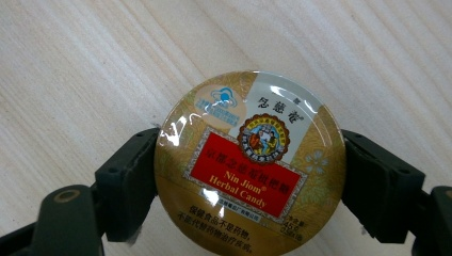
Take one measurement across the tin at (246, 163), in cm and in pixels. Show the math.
Actual size ~ 6.0 cm
Edge pixels: (155, 163), (344, 163)
Size in the image = 344 - 155 = 189 px
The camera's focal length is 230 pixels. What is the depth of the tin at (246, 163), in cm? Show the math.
Distance from the camera = focal length * actual size / size in the image = 230 * 6.0 / 189 = 7.3 cm
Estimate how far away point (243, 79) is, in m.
0.07
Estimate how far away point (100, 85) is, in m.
0.10
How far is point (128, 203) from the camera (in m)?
0.06
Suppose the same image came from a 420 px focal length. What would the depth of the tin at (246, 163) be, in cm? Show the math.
Distance from the camera = focal length * actual size / size in the image = 420 * 6.0 / 189 = 13.3 cm
